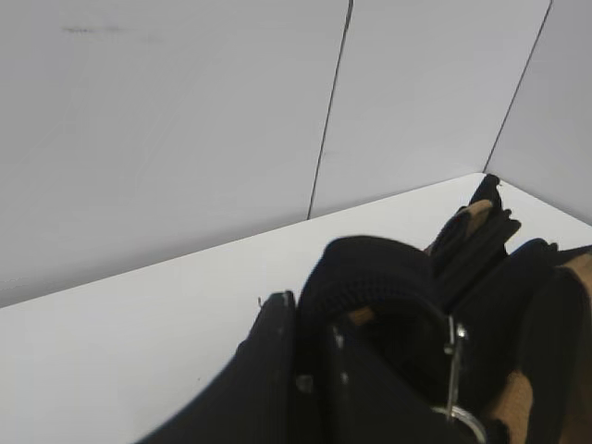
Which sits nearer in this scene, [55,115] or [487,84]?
[55,115]

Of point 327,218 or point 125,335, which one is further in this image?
point 327,218

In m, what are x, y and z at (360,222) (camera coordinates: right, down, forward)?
(0.082, 0.018, 0.604)

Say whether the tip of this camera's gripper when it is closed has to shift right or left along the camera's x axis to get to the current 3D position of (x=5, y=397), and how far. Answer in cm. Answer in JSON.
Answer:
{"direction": "left", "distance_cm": 20.1}

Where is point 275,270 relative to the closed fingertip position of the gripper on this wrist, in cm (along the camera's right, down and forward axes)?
(-2.7, 3.3, 36.5)

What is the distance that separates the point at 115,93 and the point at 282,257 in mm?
240

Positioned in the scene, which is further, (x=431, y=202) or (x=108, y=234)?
(x=431, y=202)

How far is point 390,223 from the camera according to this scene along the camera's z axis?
0.616 m

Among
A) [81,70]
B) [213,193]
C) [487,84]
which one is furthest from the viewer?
[487,84]

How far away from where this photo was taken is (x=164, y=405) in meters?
0.330

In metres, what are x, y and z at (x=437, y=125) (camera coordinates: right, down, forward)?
(0.200, -0.121, 0.657)

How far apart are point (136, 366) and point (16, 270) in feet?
0.445

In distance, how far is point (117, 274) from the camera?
453 millimetres

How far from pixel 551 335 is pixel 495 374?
2.18 inches

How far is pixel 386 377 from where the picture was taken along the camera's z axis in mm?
79

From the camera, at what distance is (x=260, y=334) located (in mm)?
96

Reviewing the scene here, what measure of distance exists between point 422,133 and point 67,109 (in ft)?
1.517

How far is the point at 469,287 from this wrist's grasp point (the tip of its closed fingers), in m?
0.111

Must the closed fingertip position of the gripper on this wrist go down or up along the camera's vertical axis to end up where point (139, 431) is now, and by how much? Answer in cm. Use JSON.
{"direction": "down", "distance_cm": 11.9}

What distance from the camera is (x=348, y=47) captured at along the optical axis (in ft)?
1.587

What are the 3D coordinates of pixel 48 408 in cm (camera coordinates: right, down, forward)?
(-17.0, 13.5, 31.1)

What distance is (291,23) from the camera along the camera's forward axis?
0.429 metres

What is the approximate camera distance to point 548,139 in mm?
721

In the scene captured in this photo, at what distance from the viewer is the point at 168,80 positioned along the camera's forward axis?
1.264ft

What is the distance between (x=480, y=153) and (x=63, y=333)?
2.216ft

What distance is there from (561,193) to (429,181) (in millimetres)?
204

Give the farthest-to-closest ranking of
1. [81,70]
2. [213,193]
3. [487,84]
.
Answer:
1. [487,84]
2. [213,193]
3. [81,70]
